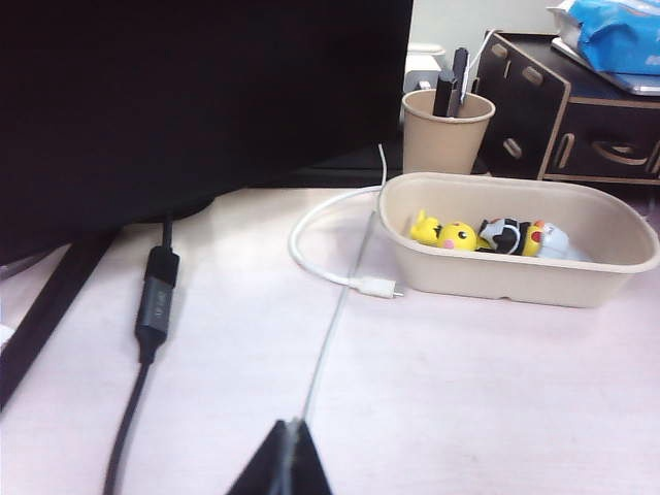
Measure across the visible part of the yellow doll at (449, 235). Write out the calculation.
Actual size ≈ 4.9 cm
Edges: (414, 224), (477, 244)
Size in pixels = √((477 - 414)² + (244 - 224)²) = 66 px
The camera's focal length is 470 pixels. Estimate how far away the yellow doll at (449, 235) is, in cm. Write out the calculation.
Depth = focal length · actual size / size in pixels = 470 · 4.9 / 66 = 34.9 cm
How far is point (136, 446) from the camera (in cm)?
23.1
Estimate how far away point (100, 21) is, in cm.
24.0
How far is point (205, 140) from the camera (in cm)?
31.4
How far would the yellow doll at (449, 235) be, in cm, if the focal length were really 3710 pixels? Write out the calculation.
Depth = focal length · actual size / size in pixels = 3710 · 4.9 / 66 = 275.4 cm
